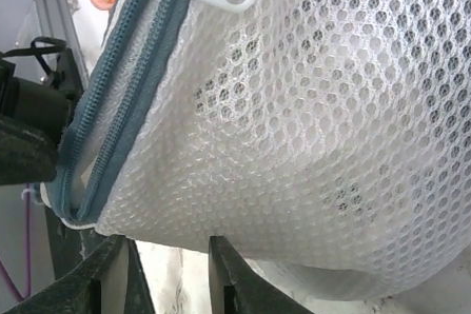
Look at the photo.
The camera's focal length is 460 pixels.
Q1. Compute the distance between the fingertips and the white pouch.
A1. 6.3 cm

